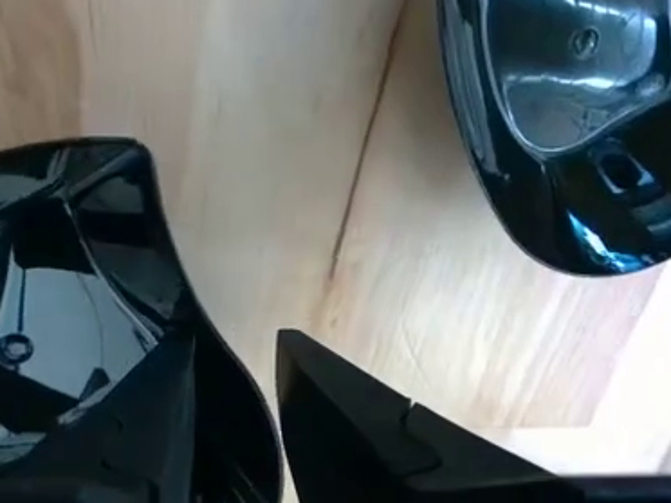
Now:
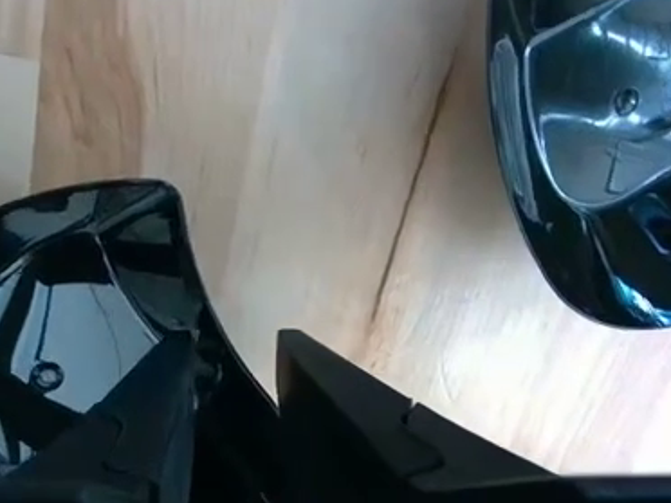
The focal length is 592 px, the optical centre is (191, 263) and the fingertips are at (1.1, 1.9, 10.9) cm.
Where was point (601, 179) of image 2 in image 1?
[560, 124]
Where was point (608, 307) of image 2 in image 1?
[568, 255]
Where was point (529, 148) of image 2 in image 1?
[486, 94]
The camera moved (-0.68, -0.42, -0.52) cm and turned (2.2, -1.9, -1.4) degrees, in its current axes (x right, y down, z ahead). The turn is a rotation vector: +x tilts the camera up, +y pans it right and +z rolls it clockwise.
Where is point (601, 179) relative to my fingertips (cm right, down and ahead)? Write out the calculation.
Same point in image 1: (560, 124)
Lens distortion: small
Without the rotation = (560, 124) rotated by (-2.2, 1.9, 1.4) degrees = (588, 154)
Disparity in y = 154 − 179 = -25 px
Pixels from centre = 154 − 263 = -109 px
Depth = (focal length × move down − pixels from centre × move ahead) / disparity = (592 × (-0.42) − (-109) × (-0.52)) / (-25) = (-248.64 − 56.68) / (-25) = -305.32 / (-25) = 12.2 cm
Right of the camera ≈ 8.6 cm
Down from the camera ≈ -1.8 cm
Offset = (right, down, depth) − fingertips = (8.6, -1.8, 12.2) − (1.1, 1.9, 10.9) = (7.5, -3.7, 1.3) cm
If I closed now, would that point be between the fingertips? no
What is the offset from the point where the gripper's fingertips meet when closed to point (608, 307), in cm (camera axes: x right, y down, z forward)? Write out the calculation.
Same point in image 1: (568, 255)
Lens distortion: small
Without the rotation = (568, 255) rotated by (-2.2, 1.9, 1.4) degrees = (596, 287)
Disparity in y = 287 − 307 = -20 px
Pixels from centre = 287 − 263 = 24 px
Depth = (focal length × move down − pixels from centre × move ahead) / disparity = (592 × (-0.42) − 24 × (-0.52)) / (-20) = (-248.64 − (-12.48)) / (-20) = -236.16 / (-20) = 11.8 cm
Right of the camera = (x − centre x) × depth / focal length = (608 − 191) × 11.8 / 592 = 8.3 cm
Down from the camera = (y − centre y) × depth / focal length = (307 − 263) × 11.8 / 592 = 0.9 cm
Offset = (right, down, depth) − fingertips = (8.3, 0.9, 11.8) − (1.1, 1.9, 10.9) = (7.2, -1.0, 0.9) cm
If I closed now, would that point be between the fingertips? no
